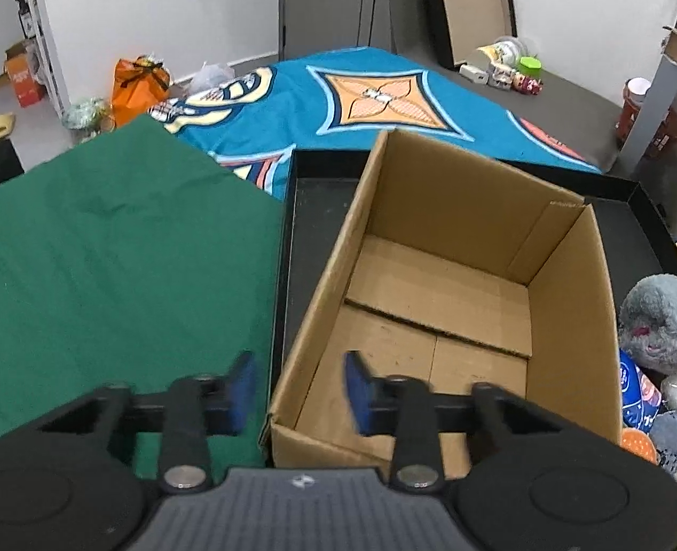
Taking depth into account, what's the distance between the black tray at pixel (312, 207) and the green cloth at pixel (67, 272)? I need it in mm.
Around 215mm.
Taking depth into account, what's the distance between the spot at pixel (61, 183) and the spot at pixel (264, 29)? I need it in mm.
Around 1340mm.
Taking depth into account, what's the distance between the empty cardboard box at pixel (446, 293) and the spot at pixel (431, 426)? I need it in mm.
Around 200mm.
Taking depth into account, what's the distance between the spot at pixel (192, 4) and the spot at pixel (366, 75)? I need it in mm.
Around 1004mm.
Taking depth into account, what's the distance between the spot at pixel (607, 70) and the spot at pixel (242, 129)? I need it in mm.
Around 833mm.
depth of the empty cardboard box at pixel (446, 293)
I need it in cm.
Around 27.0cm.
